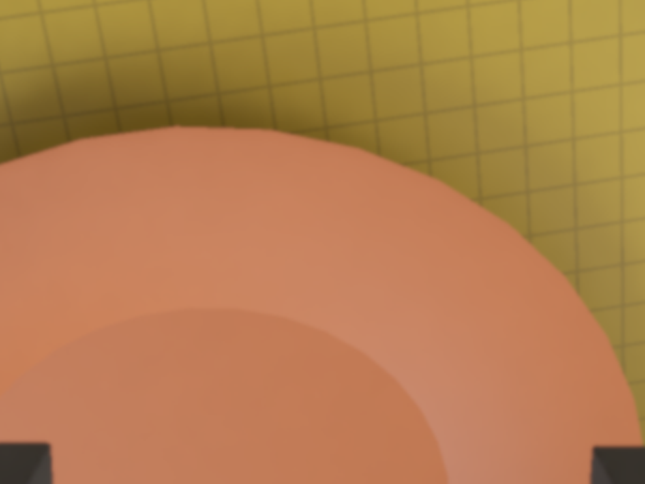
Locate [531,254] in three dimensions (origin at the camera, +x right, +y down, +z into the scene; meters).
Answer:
(0.044, 0.003, 0.232)

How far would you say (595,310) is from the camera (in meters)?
0.26

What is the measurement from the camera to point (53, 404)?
0.810 ft

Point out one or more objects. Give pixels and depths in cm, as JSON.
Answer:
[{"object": "plate", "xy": [194, 357], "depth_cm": 24.6}]

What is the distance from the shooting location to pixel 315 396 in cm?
25.4

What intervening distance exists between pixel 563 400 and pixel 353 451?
50 mm

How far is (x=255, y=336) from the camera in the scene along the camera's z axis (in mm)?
246

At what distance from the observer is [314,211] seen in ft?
0.74

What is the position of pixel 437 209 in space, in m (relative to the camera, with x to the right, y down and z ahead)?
(0.024, -0.007, 0.226)

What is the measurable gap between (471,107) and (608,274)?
0.175ft

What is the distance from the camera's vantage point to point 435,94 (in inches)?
9.18

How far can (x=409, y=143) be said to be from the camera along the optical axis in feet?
0.78

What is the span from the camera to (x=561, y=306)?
23.8 cm
